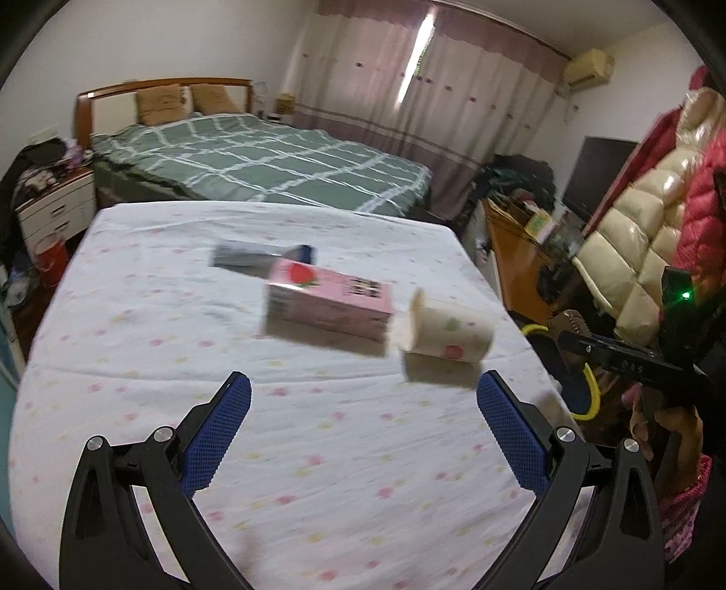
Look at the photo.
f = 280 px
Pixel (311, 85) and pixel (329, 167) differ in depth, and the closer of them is pixel (329, 167).
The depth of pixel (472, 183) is 104.2 inches.
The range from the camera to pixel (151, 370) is 7.0 inches.
